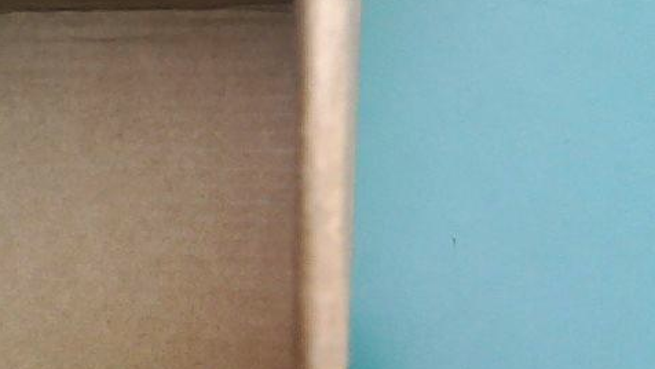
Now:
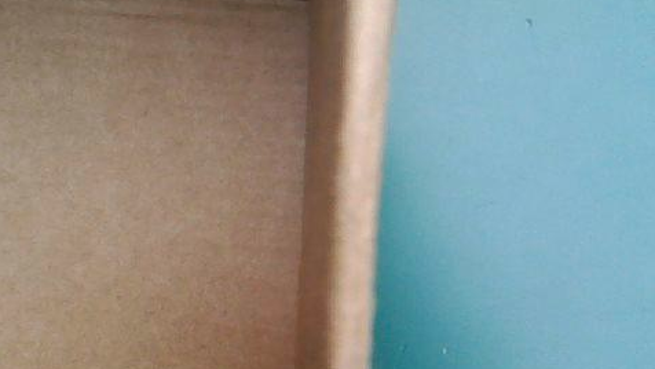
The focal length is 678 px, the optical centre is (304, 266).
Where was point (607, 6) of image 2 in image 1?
[517, 244]
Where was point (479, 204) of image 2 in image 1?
[420, 350]
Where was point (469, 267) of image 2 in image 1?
out of view
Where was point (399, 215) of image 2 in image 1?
[368, 348]
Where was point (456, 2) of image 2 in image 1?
[425, 224]
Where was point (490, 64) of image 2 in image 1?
[440, 264]
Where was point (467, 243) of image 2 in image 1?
out of view
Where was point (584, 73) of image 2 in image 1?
[497, 282]
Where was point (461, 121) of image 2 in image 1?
[417, 296]
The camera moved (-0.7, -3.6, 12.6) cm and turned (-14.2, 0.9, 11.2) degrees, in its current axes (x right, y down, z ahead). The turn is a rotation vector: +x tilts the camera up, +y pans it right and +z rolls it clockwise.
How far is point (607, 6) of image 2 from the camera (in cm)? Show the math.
Same point in image 1: (517, 244)
Lens distortion: small
With the camera's turn undone = (517, 244) rotated by (14.2, -0.9, -11.2) degrees = (490, 30)
Disparity in x = 490 - 607 = -117 px
Pixels from centre = 490 - 304 = 186 px
Depth = (focal length × move right - pixels from centre × move ahead) / disparity = (678 × (-0.7) - 186 × 12.6) / (-117) = (-474.6 - 2343.6) / (-117) = -2818.2 / (-117) = 24.1 cm
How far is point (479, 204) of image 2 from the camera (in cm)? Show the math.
Same point in image 1: (420, 350)
Lens distortion: small
With the camera's turn undone = (420, 350) rotated by (14.2, -0.9, -11.2) degrees = (407, 159)
Disparity in x = 407 - 479 = -72 px
Pixels from centre = 407 - 304 = 103 px
Depth = (focal length × move right - pixels from centre × move ahead) / disparity = (678 × (-0.7) - 103 × 12.6) / (-72) = (-474.6 - 1297.8) / (-72) = -1772.4 / (-72) = 24.6 cm
